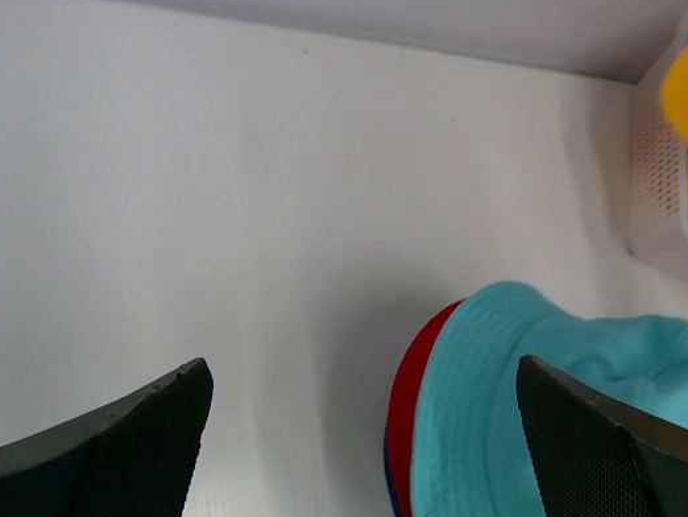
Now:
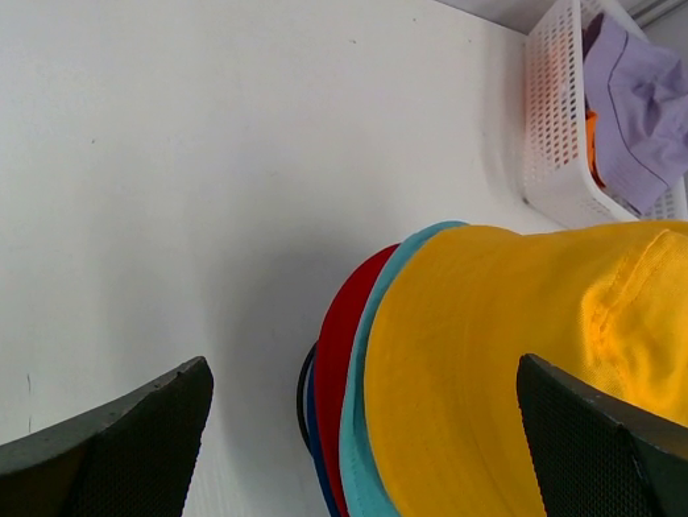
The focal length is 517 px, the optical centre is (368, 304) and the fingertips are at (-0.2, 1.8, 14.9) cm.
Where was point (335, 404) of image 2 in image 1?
[405, 443]
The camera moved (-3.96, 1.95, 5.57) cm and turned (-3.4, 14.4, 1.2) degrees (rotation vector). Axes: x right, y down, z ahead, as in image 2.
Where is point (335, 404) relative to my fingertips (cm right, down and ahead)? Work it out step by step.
In image 1: (405, 443)
Lens distortion: small
With the camera's turn undone = (405, 443) rotated by (3.4, -14.4, -1.2) degrees = (277, 413)
Disparity in x = 277 - 335 = -58 px
Pixels from centre = 277 - 368 = -91 px
Depth = (focal length * move right - pixels from centre * move ahead) / disparity = (517 * (-3.96) - (-91) * 5.57) / (-58) = (-2047.32 - (-506.87)) / (-58) = -1540.45 / (-58) = 26.6 cm
Right of the camera = (x - centre x) * depth / focal length = (335 - 368) * 26.6 / 517 = -1.7 cm
Down from the camera = (y - centre y) * depth / focal length = (404 - 304) * 26.6 / 517 = 5.1 cm
Offset = (right, down, depth) - fingertips = (-1.7, 5.1, 26.6) - (-0.2, 1.8, 14.9) = (-1.5, 3.3, 11.7) cm
Between the fingers? no
